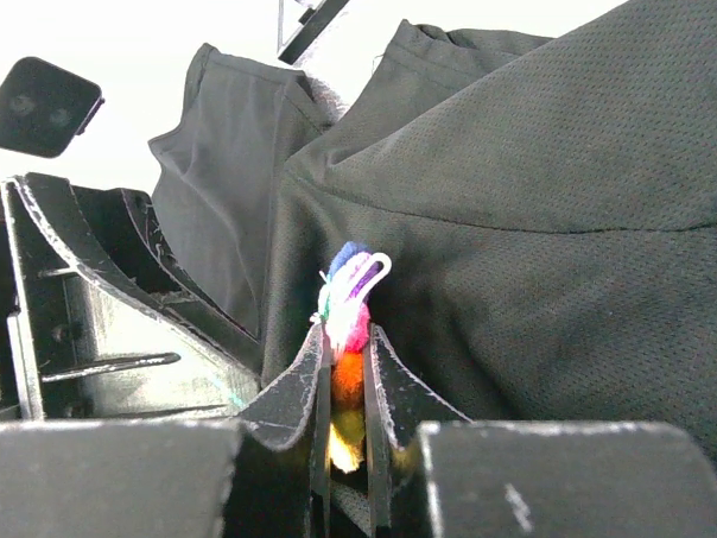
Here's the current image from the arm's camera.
<question>i need the depth for the brooch located at (350, 303)
No need to be exact. Tell me briefly.</question>
<answer>Roughly 14cm from the viewpoint.</answer>
<question>Calculate the distance from the point at (524, 279) to the point at (284, 121). No need to be exact. Tell me briefly.</question>
<answer>Best guess: 18cm.</answer>
<question>Assess if the point at (614, 213) is at a larger distance from the camera than the point at (398, 12). True or false?</question>
<answer>false</answer>
<question>What's the camera's distance to the point at (524, 279)? No need to be exact. Answer in a sentence.</question>
<answer>The depth is 13cm.</answer>
<question>Please give distance of the brooch located at (350, 303) from the point at (614, 213). No need to be exact. Tell me briefly.</question>
<answer>Around 7cm, point to point.</answer>
<question>Work out how far the point at (259, 310) is from the camera's viewpoint. No need to be exact. Answer in a sentence.</question>
<answer>Its depth is about 24cm.</answer>
